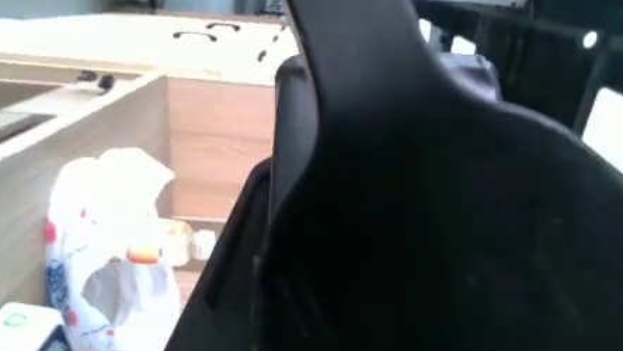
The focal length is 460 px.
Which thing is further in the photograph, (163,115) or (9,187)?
(163,115)

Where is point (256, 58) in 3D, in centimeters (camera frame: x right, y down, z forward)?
(-13.7, -28.9, 115.0)

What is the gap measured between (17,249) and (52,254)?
0.06m

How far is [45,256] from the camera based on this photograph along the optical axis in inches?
20.32

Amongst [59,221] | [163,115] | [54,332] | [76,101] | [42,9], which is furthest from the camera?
[42,9]

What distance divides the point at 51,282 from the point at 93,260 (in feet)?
0.20

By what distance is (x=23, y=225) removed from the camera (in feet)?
1.55

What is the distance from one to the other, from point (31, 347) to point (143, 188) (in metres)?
0.22

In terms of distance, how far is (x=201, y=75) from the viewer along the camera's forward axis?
99.0 cm

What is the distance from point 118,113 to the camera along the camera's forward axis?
2.351 ft

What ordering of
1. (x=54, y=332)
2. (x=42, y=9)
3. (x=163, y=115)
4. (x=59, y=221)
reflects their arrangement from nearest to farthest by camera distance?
(x=54, y=332)
(x=59, y=221)
(x=163, y=115)
(x=42, y=9)

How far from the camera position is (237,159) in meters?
1.04

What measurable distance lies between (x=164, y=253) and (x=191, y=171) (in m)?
0.46

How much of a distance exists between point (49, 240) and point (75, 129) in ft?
0.46

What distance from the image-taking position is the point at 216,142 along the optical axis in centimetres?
102.5

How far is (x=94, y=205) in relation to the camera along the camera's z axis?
21.52 inches

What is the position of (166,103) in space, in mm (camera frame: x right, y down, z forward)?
(-305, -151, 973)

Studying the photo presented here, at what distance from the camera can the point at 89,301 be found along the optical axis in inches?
20.79

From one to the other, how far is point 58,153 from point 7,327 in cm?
20.2

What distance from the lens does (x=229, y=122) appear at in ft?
3.32

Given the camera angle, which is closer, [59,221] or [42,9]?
[59,221]

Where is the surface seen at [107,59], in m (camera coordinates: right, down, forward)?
(-0.460, -0.260, 1.046)
